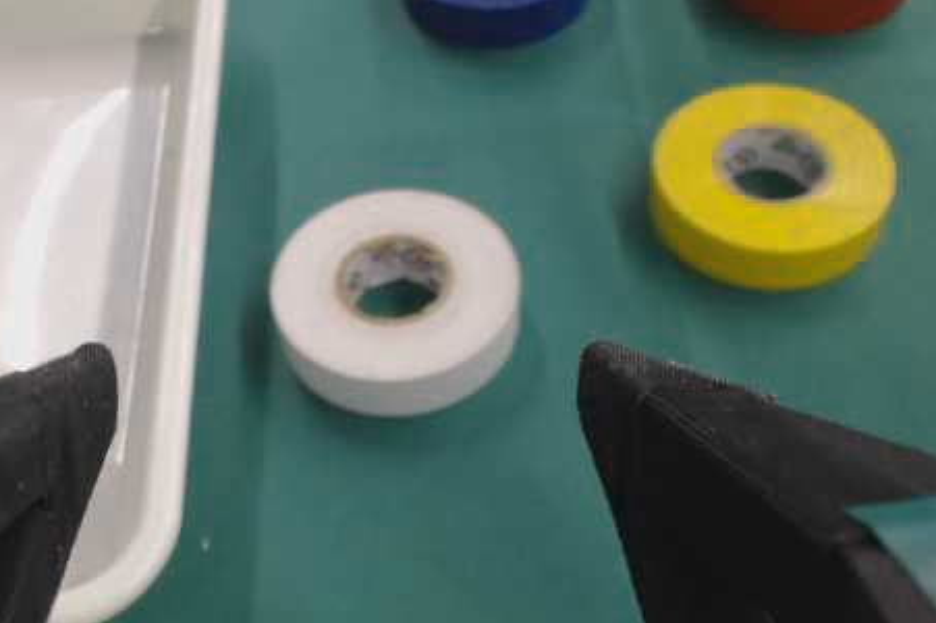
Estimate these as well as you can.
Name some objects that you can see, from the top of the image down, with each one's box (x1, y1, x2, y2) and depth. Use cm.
1. yellow tape roll: [650, 85, 897, 291], 43.6 cm
2. white tape roll: [272, 191, 521, 415], 42.0 cm

